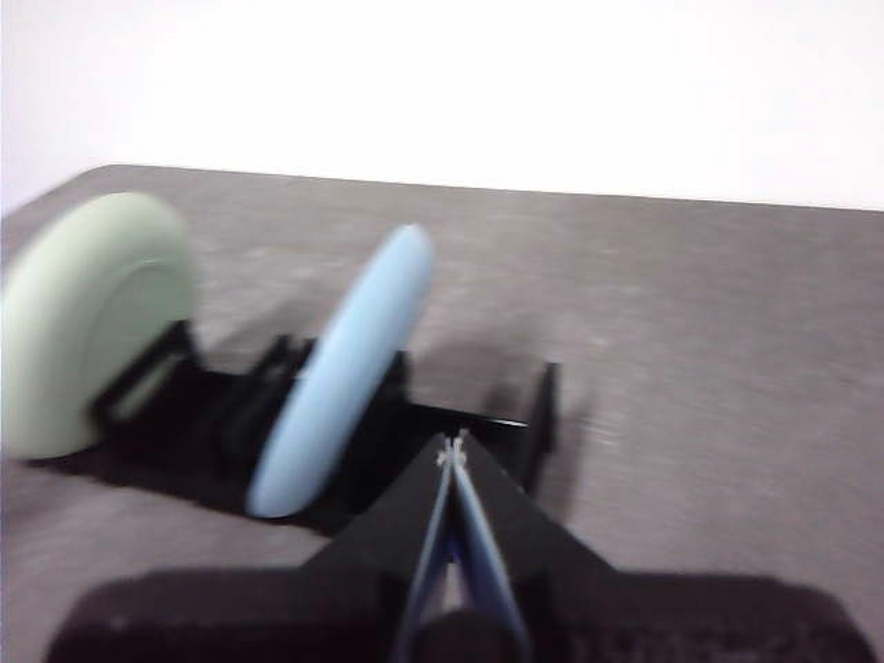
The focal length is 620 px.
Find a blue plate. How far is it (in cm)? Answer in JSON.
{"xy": [339, 391], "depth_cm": 31.1}
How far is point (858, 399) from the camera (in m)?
0.465
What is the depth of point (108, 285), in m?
0.408
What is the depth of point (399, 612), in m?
0.071
